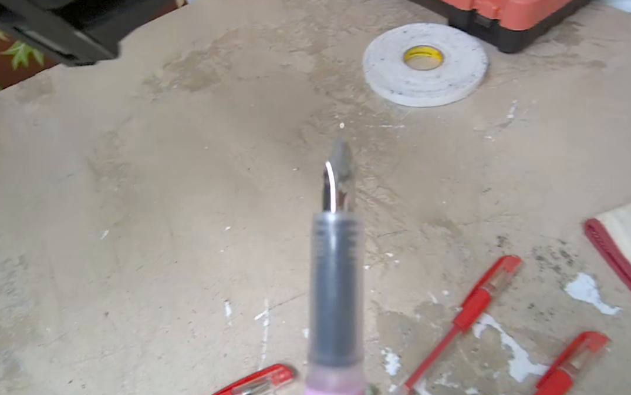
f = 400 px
**Distance from the surface at column 375, row 230 to the surface at column 564, row 50 in cm? Answer in JSON.**
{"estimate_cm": 28.4}

**Which one is deeper in the image, the surface at column 564, row 50 or the surface at column 255, row 225? Answer in JSON.**
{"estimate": "surface at column 564, row 50"}

**What's the range from the camera to the surface at column 402, row 178 in cm? Answer in JSON.**
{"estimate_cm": 32.5}

**How far from the camera would you say the surface at column 145, row 305 is in cm? Answer in JSON.**
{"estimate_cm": 28.0}

**What's the range from the camera to the surface at column 604, row 337 in cm? Answer in JSON.**
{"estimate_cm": 22.5}

**How far away does the surface at column 375, row 230 sit from the point where this was shot in cm? Answer in JSON.**
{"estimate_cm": 29.7}

**How much distance lies between the surface at column 255, row 225 and the surface at column 402, row 178, point to point in cm? Answer in JSON.**
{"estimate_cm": 12.4}

